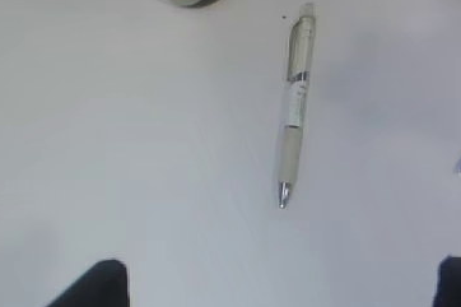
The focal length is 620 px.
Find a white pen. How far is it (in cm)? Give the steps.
Position in the image: (294, 102)
Endpoints: (282, 208), (305, 4)
Size in pixels = sqrt((305 - 282)^2 + (208 - 4)^2) = 205 px
True size: about 14.9 cm
Depth = focal length * true size / size in pixels = 620 * 14.9 / 205 = 45.1 cm
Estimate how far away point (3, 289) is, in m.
0.399
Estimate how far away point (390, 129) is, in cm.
42.3
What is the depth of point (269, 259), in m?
0.400
